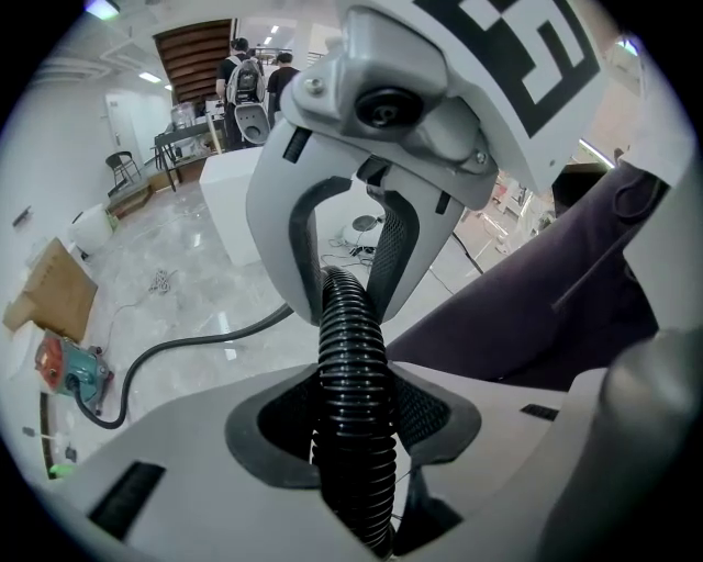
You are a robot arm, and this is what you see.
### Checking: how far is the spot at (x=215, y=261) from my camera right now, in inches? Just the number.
39.2

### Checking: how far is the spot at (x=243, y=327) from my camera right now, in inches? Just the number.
30.7

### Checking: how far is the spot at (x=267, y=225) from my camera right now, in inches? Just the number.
3.6

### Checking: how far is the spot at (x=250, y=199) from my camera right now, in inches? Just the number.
3.4

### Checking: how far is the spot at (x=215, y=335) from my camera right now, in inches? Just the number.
28.3

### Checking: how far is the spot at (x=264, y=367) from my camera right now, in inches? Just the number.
27.1

